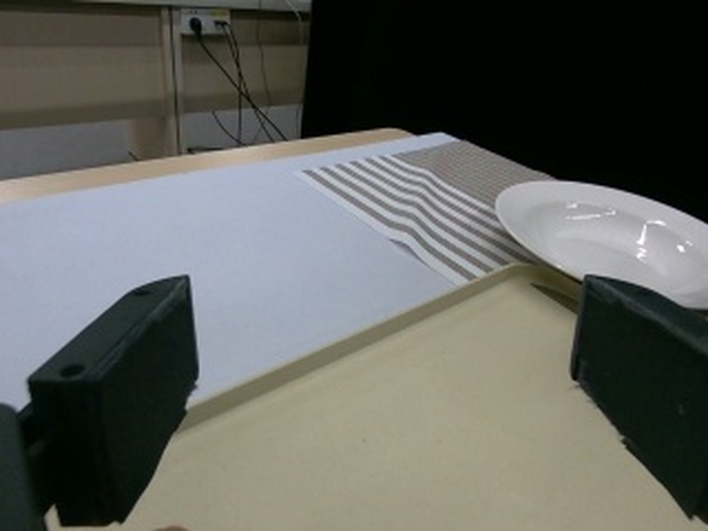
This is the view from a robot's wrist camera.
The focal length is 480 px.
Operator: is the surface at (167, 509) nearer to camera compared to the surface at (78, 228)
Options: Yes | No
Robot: Yes
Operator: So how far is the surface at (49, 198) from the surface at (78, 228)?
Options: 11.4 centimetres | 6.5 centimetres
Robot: 6.5 centimetres
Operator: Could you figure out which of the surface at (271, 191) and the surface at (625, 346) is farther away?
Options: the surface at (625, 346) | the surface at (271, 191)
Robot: the surface at (271, 191)
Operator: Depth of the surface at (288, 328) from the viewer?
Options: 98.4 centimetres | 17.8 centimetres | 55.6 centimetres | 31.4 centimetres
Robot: 31.4 centimetres
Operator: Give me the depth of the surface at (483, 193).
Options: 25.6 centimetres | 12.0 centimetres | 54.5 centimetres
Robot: 54.5 centimetres
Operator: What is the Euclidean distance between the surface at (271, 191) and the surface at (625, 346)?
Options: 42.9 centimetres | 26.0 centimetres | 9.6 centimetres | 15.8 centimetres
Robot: 42.9 centimetres
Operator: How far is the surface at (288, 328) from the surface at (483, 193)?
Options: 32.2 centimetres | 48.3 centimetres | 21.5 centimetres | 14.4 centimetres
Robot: 32.2 centimetres
